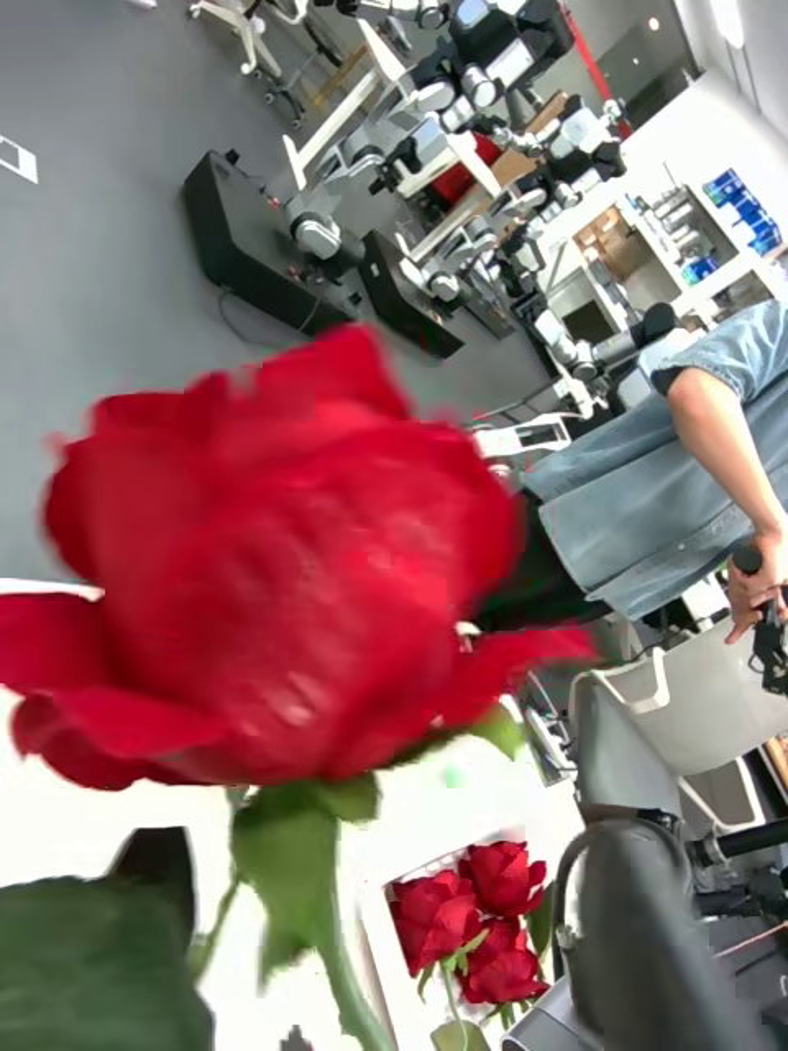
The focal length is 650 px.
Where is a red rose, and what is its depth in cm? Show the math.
Position in the image: (444, 913)
Opposite edges: (398, 931), (476, 910)
Span in pixels = sqrt((476 - 398)^2 + (931 - 910)^2) = 81 px
Actual span ≈ 7.2 cm
Distance from the camera = focal length * actual span / span in pixels = 650 * 7.2 / 81 = 57.8 cm
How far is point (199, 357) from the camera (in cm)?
217.1
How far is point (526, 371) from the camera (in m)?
5.452
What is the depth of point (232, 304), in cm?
248.8
